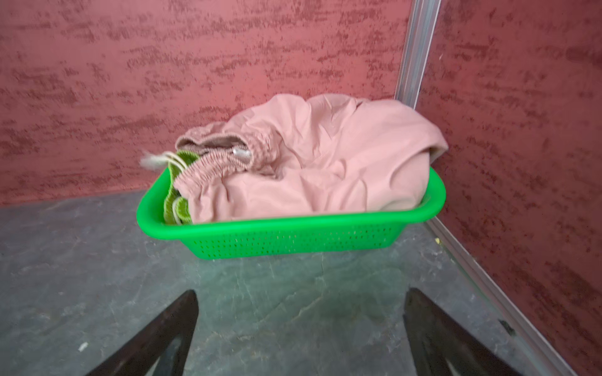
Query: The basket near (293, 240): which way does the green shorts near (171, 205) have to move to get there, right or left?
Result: right
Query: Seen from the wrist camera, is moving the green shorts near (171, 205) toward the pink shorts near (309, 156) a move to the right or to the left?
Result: right
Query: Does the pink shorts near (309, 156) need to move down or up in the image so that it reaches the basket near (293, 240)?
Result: down
